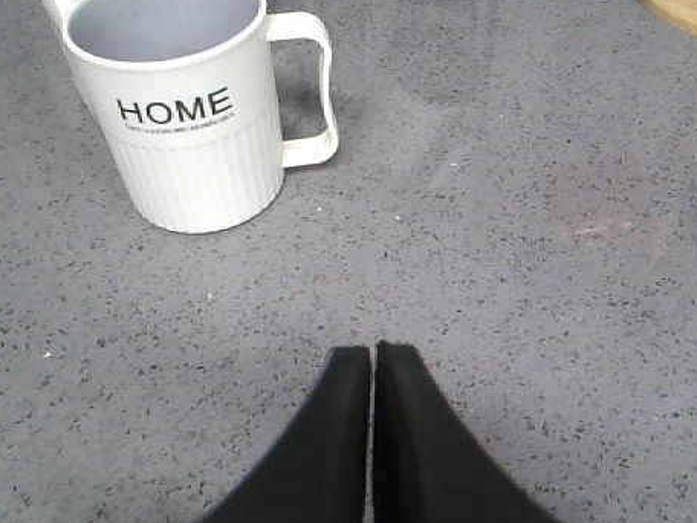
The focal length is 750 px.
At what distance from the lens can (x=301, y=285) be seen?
33.5cm

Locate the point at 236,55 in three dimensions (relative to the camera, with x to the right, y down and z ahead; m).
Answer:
(-0.045, -0.082, 0.296)

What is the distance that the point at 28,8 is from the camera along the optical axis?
489 mm

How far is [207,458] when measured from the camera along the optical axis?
28.3 centimetres

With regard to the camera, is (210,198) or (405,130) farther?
(405,130)

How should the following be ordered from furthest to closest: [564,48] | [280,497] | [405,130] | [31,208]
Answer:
[564,48] → [405,130] → [31,208] → [280,497]

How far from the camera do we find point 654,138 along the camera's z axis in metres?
0.390

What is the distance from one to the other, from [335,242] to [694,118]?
0.210 meters

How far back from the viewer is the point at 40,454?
28.9 cm

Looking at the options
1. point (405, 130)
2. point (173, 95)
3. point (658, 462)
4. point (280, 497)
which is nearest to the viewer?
point (280, 497)

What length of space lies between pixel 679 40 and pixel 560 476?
30.4 centimetres

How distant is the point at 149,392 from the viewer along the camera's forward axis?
30.4 cm

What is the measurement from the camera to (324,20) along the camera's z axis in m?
0.481

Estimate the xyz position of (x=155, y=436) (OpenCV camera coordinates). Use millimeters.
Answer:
(-72, 65, 290)

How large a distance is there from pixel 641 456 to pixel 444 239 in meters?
0.126

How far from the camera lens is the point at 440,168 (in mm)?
381

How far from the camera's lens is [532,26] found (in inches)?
18.39

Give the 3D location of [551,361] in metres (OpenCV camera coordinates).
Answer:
(0.081, 0.040, 0.301)

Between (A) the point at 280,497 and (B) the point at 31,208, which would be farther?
(B) the point at 31,208

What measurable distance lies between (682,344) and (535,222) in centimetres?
8.5

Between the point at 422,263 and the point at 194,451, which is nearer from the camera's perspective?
the point at 194,451

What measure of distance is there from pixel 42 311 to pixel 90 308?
2.1 cm

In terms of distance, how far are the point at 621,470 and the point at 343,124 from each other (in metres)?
0.228
